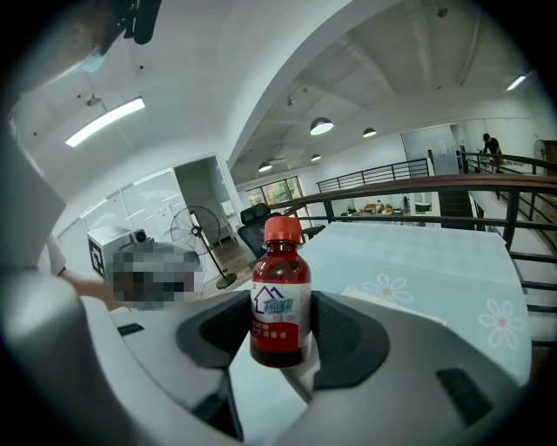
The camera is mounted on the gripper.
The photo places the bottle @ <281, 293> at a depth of 0.07 m.
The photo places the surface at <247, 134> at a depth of 1.75 m.
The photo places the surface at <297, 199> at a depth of 1.44 m.
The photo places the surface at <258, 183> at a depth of 5.75 m.
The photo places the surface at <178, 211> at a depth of 2.09 m.
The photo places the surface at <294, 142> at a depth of 5.43 m.
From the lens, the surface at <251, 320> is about 0.08 m away.
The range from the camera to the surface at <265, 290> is 0.08 m.
